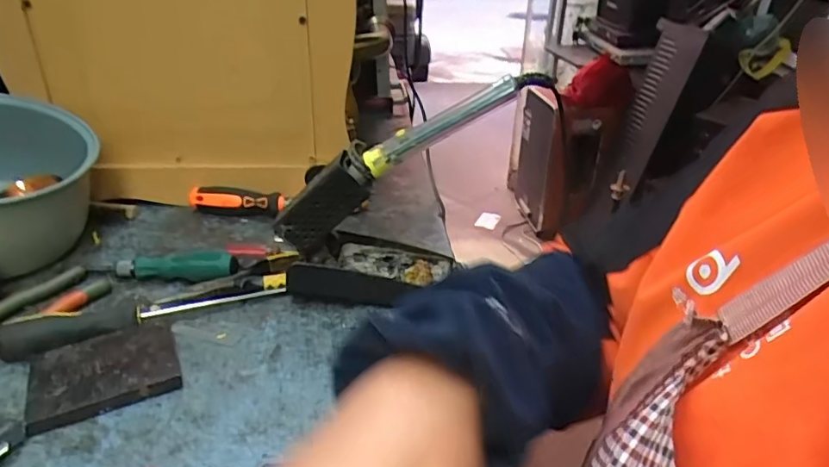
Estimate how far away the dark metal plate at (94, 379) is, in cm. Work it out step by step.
Opposite edges: (26, 397), (176, 353)
Physical size across the view ≈ 12.5 cm
Apparent size = sqrt((176 - 26)^2 + (397 - 353)^2) = 156 px
Focal length ≈ 560 px
Depth = focal length * physical size / apparent size = 560 * 12.5 / 156 = 44.9 cm
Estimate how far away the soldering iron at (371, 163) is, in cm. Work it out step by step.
Opposite edges: (287, 242), (542, 72)
Physical size across the view ≈ 26.9 cm
Apparent size = sqrt((542 - 287)^2 + (242 - 72)^2) = 306 px
Depth = focal length * physical size / apparent size = 560 * 26.9 / 306 = 49.2 cm
